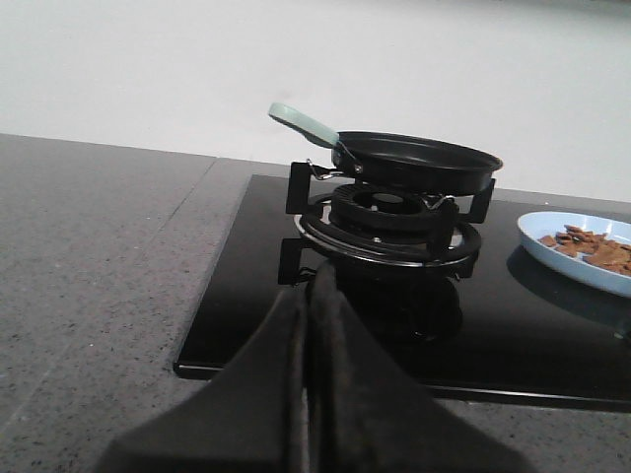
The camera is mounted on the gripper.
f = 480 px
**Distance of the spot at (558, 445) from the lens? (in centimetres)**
23.6

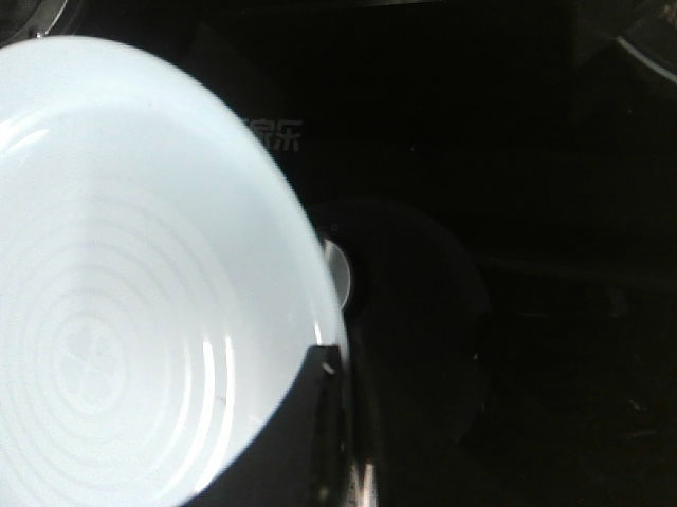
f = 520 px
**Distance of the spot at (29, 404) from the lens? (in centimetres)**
15.0

